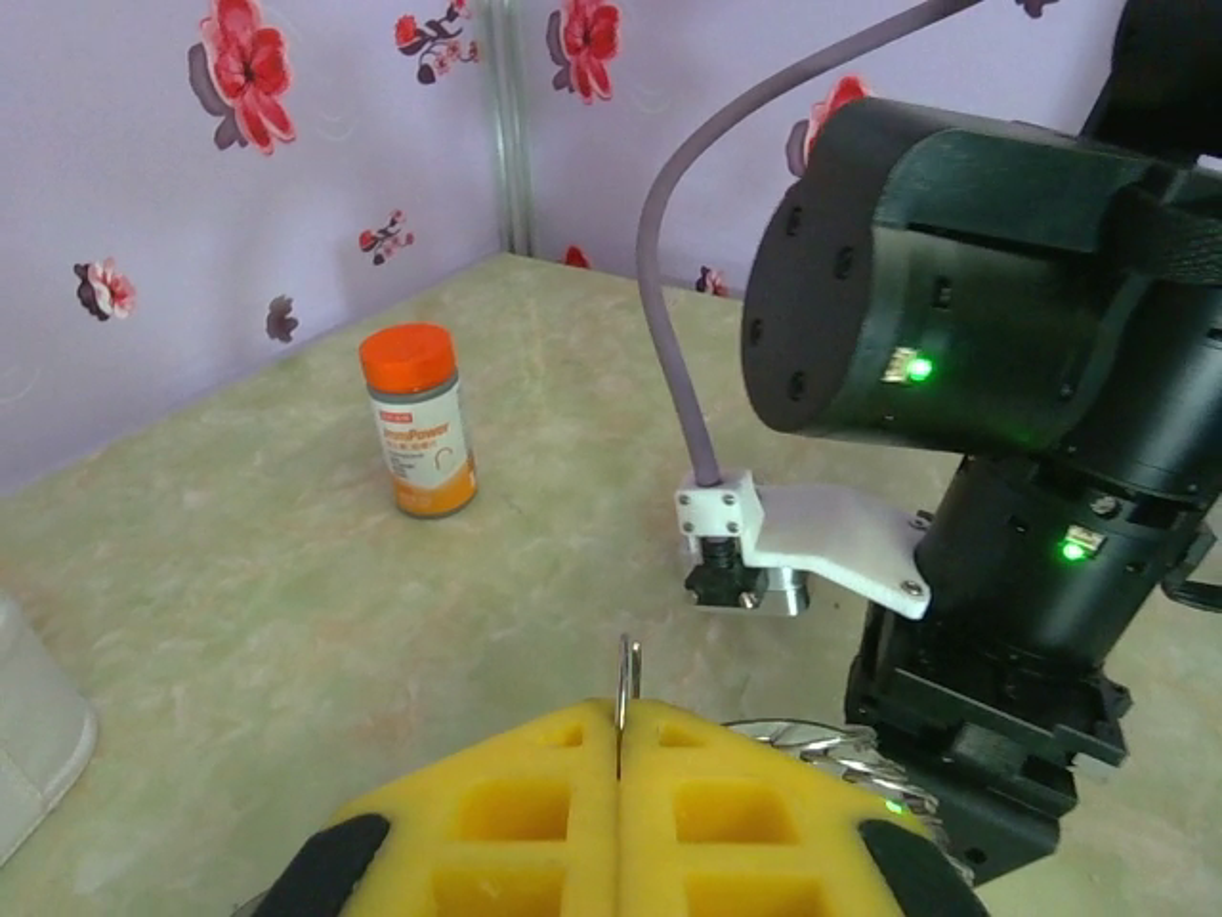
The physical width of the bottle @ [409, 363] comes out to 4.7 centimetres.
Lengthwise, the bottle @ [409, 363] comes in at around 11.6 centimetres.
